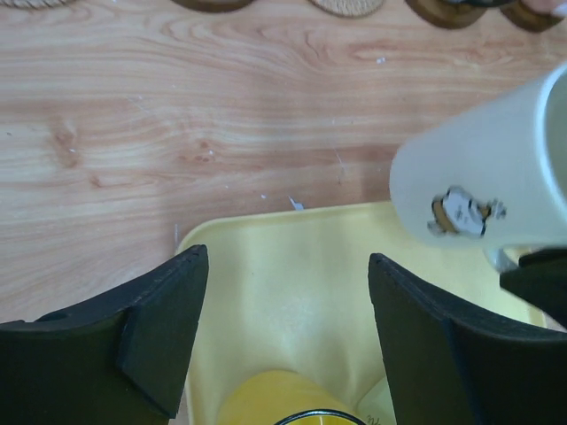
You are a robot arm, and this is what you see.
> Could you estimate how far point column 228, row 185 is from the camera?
10.2 inches
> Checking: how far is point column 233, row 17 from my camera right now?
10.9 inches
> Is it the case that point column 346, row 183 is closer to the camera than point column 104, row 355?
No
